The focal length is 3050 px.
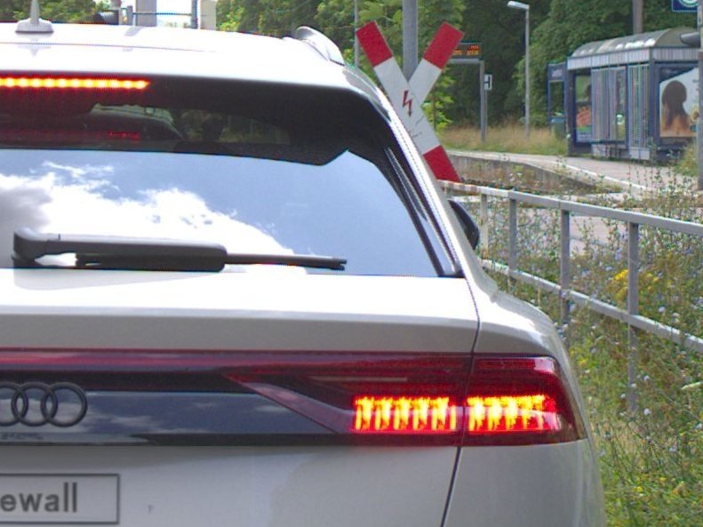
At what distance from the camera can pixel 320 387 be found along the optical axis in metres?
4.61

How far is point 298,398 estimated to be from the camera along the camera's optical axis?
15.2 ft

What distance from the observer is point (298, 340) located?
4601 mm

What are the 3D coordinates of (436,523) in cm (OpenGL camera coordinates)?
(13, -39, -460)

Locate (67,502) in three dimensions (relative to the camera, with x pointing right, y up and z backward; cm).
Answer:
(-42, -35, -451)

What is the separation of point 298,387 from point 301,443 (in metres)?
0.11

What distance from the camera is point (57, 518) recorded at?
4.48 meters

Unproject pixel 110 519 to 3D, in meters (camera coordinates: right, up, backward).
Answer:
(-0.36, -0.38, -4.58)

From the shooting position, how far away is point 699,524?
26.7 feet

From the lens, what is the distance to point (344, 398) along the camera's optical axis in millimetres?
4640

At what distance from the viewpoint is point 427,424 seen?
187 inches

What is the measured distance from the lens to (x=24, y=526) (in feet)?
14.8

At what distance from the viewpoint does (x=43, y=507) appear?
4.52 metres
